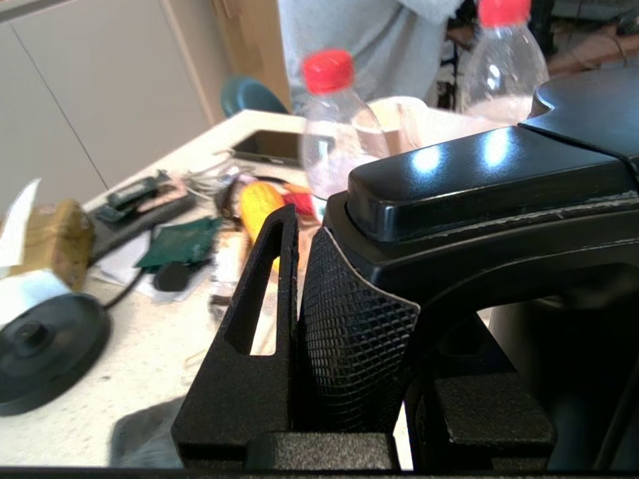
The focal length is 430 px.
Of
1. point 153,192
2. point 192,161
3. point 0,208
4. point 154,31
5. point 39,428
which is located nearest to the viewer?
point 39,428

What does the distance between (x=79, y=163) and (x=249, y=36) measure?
935 millimetres

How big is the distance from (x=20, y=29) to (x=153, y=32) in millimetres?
488

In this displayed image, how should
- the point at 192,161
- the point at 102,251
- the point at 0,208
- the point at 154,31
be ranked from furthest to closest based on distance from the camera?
the point at 154,31 > the point at 0,208 > the point at 192,161 > the point at 102,251

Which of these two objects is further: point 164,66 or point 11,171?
point 164,66

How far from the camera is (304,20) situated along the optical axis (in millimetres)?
766

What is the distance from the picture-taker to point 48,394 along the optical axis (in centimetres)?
36.7

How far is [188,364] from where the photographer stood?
37.2 cm

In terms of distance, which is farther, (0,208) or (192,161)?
(0,208)

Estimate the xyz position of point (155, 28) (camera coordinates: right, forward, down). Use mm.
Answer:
(-672, 1731, -859)

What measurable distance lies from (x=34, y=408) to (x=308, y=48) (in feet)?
2.307

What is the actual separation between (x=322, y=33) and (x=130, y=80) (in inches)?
48.53

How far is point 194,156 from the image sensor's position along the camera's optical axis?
2.448 ft

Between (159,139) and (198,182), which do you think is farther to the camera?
(159,139)

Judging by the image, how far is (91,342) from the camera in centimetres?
39.8

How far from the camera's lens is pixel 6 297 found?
1.462 ft

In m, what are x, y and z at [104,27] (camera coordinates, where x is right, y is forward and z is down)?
(-0.808, 1.582, -0.795)

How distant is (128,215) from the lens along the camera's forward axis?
1.919 feet

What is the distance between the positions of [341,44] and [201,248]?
510 millimetres

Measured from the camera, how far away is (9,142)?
1434mm

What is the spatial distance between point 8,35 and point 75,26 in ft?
0.727

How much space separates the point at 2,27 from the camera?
1349 millimetres

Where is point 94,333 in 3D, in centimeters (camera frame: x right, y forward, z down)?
(-22.0, 40.7, 9.2)
